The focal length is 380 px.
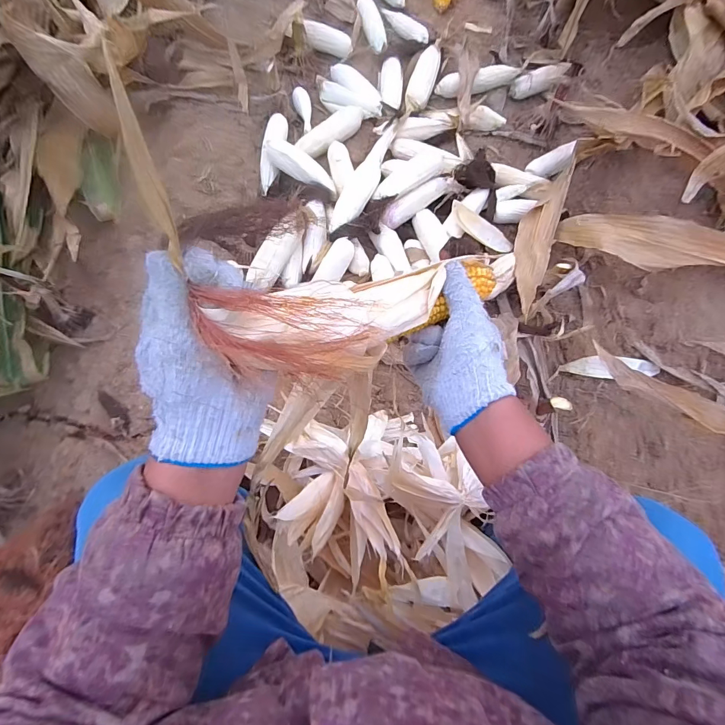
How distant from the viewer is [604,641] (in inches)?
10.01

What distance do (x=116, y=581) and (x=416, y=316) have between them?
293mm

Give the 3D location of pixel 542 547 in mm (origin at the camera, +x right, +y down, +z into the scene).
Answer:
(134, 138, 283)

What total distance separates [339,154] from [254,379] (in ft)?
2.67

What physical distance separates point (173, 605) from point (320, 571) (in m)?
0.49

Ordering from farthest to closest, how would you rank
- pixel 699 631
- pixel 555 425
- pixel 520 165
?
pixel 520 165 > pixel 555 425 > pixel 699 631

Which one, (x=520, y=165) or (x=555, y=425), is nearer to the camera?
(x=555, y=425)

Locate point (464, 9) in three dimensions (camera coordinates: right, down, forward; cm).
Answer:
(29.5, -101.9, 109.6)

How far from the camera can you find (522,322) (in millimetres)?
770

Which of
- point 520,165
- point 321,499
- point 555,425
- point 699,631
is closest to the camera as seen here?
point 699,631

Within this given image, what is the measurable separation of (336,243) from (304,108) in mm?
437

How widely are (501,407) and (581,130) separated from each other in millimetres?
1094

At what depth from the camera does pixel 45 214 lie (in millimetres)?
868

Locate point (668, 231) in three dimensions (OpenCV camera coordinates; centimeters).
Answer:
(60.1, -25.6, 74.6)

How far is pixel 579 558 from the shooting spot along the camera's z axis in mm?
269

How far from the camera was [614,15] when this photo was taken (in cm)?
108.9

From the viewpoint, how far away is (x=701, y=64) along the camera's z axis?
841mm

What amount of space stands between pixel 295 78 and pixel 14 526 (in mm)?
1224

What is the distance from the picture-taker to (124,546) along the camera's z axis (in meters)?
0.24

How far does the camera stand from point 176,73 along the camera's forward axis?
986mm

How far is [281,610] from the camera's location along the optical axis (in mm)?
409

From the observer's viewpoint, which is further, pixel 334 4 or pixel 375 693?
pixel 334 4
